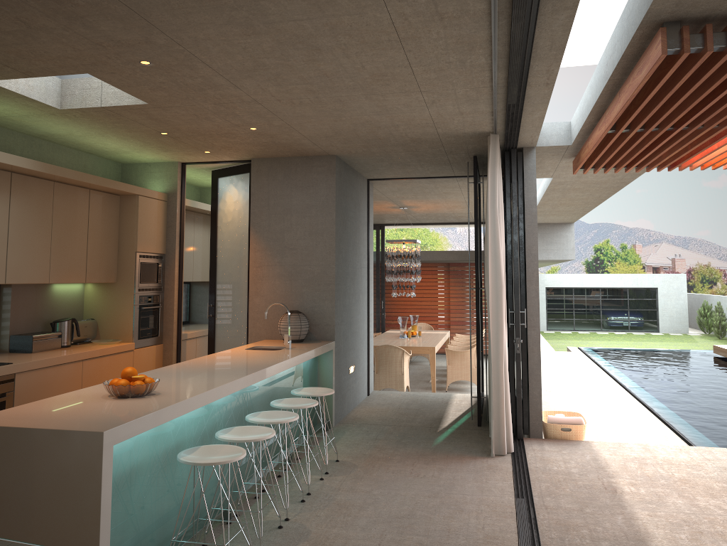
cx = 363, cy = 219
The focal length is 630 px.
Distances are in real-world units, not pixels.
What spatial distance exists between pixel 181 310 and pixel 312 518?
12.5 ft

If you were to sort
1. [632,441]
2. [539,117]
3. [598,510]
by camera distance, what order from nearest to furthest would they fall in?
[598,510] < [539,117] < [632,441]

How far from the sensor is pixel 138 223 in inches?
267

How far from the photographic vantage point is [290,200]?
707cm

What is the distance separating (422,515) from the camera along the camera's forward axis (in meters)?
4.20

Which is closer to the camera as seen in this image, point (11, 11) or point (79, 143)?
point (11, 11)

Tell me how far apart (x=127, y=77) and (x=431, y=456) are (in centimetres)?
402

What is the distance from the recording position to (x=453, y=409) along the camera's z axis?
757 cm

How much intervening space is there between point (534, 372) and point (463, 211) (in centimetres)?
687

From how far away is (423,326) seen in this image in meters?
14.2

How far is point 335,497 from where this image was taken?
14.9ft

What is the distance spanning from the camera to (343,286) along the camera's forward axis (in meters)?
7.24

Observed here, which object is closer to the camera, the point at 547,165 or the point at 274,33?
the point at 274,33

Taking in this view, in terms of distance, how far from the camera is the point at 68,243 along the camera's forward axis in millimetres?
6006

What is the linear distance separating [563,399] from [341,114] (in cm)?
675

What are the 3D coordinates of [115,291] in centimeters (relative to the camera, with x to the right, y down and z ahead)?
(-267, 77, 676)

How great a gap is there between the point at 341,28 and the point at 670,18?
175cm

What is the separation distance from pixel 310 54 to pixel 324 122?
1.70 meters

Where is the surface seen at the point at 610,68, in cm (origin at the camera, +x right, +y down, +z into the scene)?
(168, -103, 427)

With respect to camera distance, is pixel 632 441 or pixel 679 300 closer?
pixel 632 441

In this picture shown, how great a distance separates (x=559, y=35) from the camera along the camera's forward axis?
11.7ft

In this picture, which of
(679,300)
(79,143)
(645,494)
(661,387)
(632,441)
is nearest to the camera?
(645,494)

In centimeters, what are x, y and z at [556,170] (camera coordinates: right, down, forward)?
(247, -64, 801)
